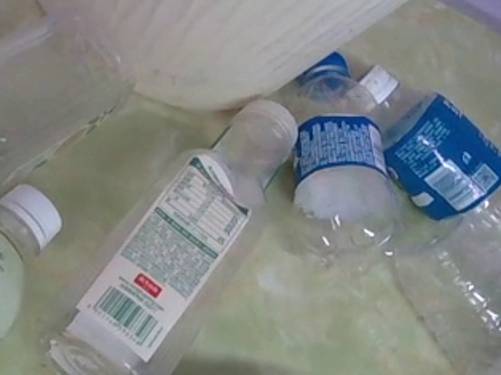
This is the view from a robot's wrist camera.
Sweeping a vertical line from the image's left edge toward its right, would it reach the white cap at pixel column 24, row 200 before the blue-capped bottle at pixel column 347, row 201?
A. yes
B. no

A

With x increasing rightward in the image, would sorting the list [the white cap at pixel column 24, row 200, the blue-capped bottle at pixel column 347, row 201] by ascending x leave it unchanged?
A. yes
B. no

A

